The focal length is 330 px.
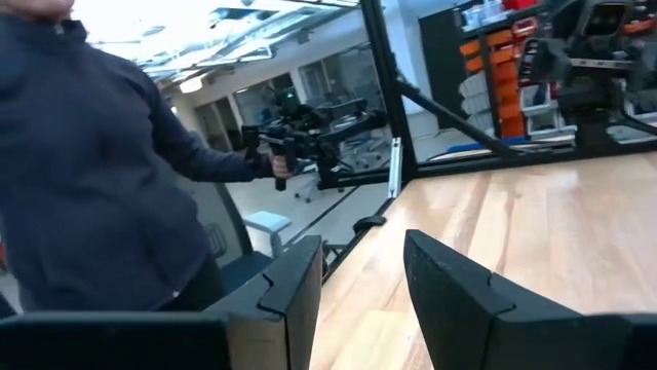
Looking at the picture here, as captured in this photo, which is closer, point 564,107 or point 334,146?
point 564,107

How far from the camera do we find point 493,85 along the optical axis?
2503 millimetres

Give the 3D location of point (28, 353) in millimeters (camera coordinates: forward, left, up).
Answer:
(36, 33, -18)

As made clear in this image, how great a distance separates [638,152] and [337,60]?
483.6cm

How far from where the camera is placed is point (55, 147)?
46.1cm

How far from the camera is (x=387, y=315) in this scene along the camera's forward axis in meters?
0.379

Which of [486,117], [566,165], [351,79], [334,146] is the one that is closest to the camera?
[566,165]

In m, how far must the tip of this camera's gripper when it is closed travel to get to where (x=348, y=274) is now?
0.391

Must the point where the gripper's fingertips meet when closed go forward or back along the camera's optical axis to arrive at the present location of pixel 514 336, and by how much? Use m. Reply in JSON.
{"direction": "back", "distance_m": 0.057}

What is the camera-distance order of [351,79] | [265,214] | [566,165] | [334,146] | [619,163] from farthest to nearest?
[351,79] → [265,214] → [334,146] → [566,165] → [619,163]

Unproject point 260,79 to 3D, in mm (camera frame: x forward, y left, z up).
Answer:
(5069, 1043, 1650)

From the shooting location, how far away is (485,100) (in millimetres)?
2593

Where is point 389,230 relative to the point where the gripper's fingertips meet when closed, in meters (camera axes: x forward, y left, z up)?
(0.477, -0.097, -0.056)

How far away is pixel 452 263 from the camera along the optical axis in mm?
79

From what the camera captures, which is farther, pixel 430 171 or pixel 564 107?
pixel 430 171

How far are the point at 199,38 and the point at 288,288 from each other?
18.452 ft

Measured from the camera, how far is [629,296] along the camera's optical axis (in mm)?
304

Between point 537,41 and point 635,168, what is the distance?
0.271 metres

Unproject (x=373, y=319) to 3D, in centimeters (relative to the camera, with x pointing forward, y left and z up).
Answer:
(38.0, -5.1, -15.0)

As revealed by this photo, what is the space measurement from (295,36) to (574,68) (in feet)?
16.401

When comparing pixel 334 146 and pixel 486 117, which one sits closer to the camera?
pixel 334 146

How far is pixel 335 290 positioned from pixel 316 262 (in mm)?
391

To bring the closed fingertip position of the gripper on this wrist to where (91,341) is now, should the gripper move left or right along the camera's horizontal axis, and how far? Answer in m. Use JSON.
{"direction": "left", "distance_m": 0.036}

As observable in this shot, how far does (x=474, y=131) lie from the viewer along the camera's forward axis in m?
0.705

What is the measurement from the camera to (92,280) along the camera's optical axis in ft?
1.599

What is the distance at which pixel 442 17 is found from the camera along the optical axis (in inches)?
131.18

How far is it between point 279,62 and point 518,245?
510.6 cm
